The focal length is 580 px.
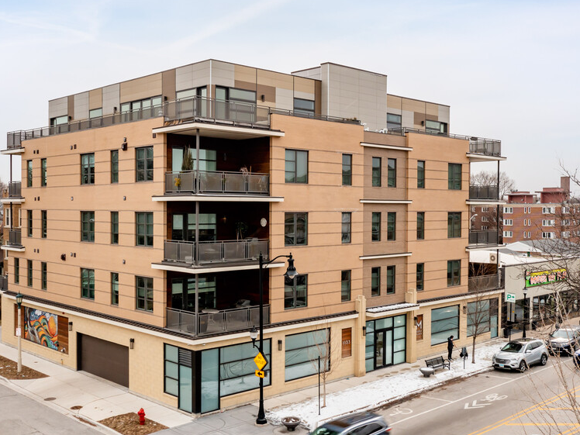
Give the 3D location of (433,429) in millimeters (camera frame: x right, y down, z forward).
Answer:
(5655, 8320, 22840)

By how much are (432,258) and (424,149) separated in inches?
256

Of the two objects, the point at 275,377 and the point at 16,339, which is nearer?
the point at 275,377

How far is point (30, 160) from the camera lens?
3565 centimetres

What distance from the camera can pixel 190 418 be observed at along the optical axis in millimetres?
24042

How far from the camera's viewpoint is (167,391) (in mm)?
25759

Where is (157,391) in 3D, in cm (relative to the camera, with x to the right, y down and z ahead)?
(-597, 780, 2607)

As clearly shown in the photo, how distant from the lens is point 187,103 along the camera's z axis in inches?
994

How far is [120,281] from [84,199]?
536cm

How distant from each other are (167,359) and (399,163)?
1674 centimetres

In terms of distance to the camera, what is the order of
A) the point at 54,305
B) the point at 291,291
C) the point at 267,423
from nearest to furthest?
the point at 267,423 < the point at 291,291 < the point at 54,305

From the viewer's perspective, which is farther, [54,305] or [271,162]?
[54,305]

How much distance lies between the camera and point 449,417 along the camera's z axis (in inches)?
953

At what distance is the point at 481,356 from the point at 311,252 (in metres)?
13.4

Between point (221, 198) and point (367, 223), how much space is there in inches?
378

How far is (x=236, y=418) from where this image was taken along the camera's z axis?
24.2 meters

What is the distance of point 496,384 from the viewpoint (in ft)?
95.4

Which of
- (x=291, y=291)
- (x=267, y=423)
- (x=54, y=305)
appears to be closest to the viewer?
(x=267, y=423)

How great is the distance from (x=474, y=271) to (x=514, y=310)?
3.90 meters

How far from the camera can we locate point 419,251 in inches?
1337

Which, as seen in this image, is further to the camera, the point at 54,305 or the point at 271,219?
the point at 54,305

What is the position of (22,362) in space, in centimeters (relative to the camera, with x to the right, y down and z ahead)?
(-1506, 815, 3260)

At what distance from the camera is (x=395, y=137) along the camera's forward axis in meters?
32.8
